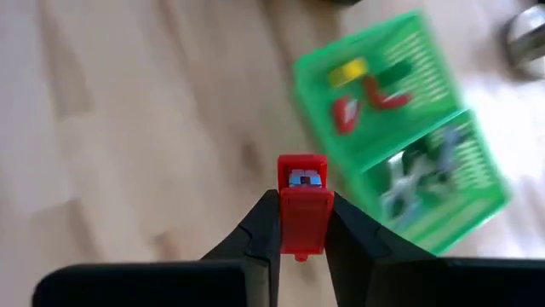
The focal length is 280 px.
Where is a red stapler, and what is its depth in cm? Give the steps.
Location: (302, 200)
Endpoints: (280, 208), (332, 208)
Size in pixels = 332 - 280 = 52 px
Physical size ≈ 1.6 cm
Distance = focal length × physical size / size in pixels = 280 × 1.6 / 52 = 8.6 cm
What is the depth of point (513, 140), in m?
0.373
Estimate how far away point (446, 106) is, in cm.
28.9
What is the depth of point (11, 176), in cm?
22.2
